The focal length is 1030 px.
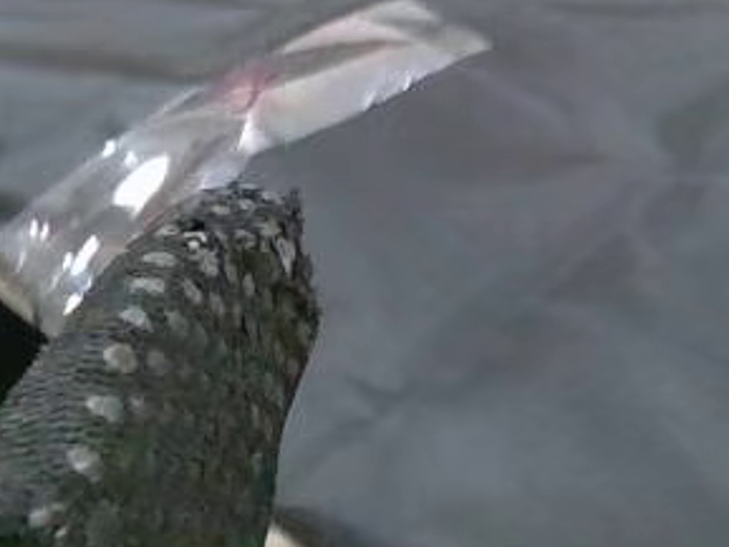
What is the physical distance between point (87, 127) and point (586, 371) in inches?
8.42

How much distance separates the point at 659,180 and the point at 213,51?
0.194 meters

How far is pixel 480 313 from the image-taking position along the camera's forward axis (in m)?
0.278

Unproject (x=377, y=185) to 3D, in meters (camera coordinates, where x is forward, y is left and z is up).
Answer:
(0.329, -0.005, 0.028)

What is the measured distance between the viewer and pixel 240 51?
0.412 metres

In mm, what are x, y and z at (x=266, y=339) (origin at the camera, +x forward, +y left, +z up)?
(90, 8, -5)

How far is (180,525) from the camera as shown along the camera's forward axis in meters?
0.073

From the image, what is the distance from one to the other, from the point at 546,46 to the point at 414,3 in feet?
0.233

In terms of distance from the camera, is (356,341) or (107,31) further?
(107,31)

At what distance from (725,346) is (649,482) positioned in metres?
0.047

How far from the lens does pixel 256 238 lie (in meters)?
0.094

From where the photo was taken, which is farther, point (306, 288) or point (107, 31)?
point (107, 31)

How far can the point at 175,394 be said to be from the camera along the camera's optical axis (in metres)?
0.076

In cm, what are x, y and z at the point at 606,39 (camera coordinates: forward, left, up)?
(38.2, -9.4, 9.1)

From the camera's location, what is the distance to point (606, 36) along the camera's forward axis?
0.382m

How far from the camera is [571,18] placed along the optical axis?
39.9 cm

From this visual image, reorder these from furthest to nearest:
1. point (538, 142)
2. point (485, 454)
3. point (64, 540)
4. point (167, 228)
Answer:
point (538, 142), point (485, 454), point (167, 228), point (64, 540)

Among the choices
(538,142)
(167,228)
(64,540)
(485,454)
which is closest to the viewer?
(64,540)

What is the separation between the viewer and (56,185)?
13.94 inches

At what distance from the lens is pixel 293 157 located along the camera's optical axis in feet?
1.141

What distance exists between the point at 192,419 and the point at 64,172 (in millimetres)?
299

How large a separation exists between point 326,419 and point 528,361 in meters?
0.052
